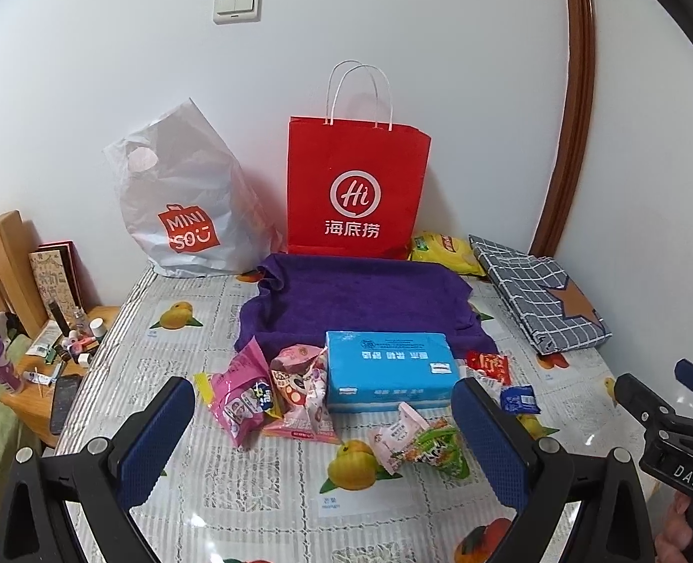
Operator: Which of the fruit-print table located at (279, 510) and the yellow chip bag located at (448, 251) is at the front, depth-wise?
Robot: fruit-print table
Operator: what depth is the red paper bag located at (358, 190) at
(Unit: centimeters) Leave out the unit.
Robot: 49.5
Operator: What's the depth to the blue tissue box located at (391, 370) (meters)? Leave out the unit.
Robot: 0.323
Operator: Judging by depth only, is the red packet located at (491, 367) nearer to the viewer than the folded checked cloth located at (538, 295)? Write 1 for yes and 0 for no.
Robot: 1
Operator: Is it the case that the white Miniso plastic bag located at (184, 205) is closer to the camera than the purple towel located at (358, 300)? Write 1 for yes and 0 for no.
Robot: 1
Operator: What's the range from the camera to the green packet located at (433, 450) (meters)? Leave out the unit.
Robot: 0.262
